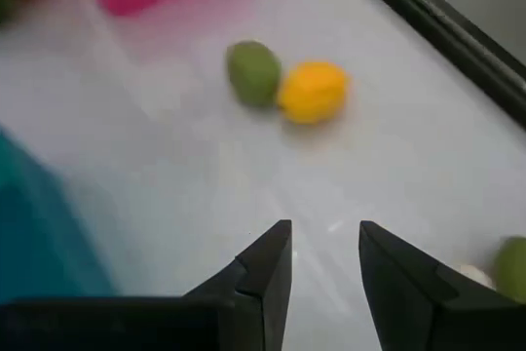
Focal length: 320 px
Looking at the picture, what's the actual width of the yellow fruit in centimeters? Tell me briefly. Around 6 centimeters across.
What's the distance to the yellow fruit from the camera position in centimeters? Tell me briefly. Approximately 26 centimeters.
